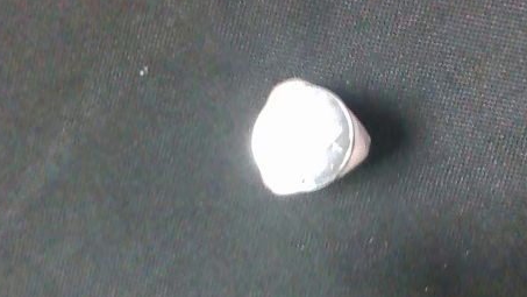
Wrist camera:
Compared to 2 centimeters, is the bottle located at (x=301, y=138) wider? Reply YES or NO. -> YES
